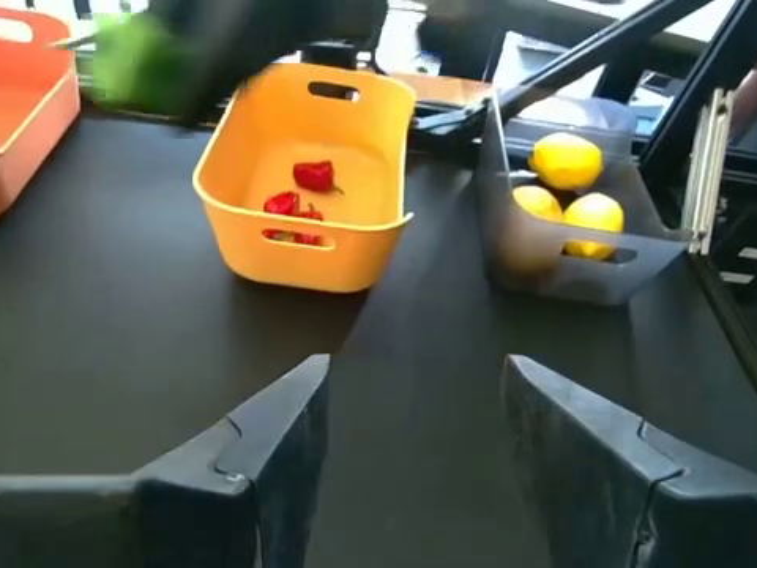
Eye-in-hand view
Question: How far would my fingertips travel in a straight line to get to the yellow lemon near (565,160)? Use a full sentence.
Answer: The distance from the fingertips to the yellow lemon near (565,160) is 41.2cm.

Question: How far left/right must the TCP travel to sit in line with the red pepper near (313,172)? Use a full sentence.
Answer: To be in line with the red pepper near (313,172), the fingertips should slide 6.5cm to the left.

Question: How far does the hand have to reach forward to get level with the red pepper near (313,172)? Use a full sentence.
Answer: The remaining forward travel before the fingers are even with the red pepper near (313,172) is 34.5cm.

